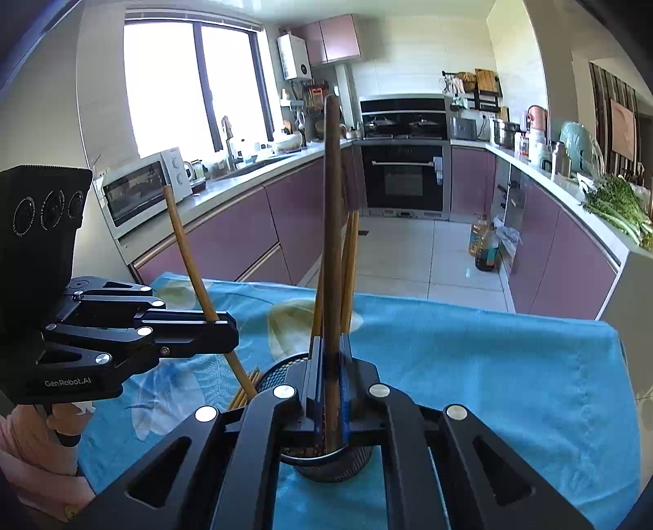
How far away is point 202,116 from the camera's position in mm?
1311

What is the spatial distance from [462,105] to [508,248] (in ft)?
5.418

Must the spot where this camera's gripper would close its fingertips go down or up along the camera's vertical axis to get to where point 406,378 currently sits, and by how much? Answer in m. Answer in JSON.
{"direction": "down", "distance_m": 0.067}

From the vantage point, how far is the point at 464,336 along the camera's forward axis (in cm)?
26.3

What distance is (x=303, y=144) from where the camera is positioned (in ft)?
6.846

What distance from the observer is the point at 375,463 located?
0.178 meters

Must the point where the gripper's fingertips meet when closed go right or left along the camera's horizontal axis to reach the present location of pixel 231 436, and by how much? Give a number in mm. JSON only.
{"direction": "left", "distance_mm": 31}

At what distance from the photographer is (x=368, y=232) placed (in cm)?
217.5

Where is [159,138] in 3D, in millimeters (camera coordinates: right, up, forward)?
(-1019, 869, 1071)

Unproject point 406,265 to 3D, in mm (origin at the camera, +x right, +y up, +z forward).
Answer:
(549, 118, 1700)

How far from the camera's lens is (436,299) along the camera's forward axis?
137.6 centimetres

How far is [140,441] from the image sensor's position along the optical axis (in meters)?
0.196

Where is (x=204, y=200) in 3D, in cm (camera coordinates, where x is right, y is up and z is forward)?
(-45.6, 30.1, 80.8)

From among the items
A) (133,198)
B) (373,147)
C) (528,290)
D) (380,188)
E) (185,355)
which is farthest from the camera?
(380,188)

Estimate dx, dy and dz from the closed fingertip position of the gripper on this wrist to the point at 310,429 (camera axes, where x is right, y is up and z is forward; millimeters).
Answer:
(-6, -8, -63)

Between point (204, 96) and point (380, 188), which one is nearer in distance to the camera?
point (204, 96)

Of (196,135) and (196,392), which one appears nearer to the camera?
(196,392)

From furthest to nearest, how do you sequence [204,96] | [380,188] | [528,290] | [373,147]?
[380,188]
[373,147]
[204,96]
[528,290]

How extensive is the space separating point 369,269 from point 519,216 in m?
1.090

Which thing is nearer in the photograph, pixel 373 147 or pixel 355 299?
pixel 355 299

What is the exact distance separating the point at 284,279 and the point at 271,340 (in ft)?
3.444

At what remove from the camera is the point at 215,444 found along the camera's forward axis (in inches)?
2.22

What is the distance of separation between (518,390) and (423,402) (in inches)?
4.42

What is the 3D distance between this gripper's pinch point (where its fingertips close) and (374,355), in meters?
0.165

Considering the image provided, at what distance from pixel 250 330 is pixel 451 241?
194.0 centimetres

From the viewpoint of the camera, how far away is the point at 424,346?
0.269 m

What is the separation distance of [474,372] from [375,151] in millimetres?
2235
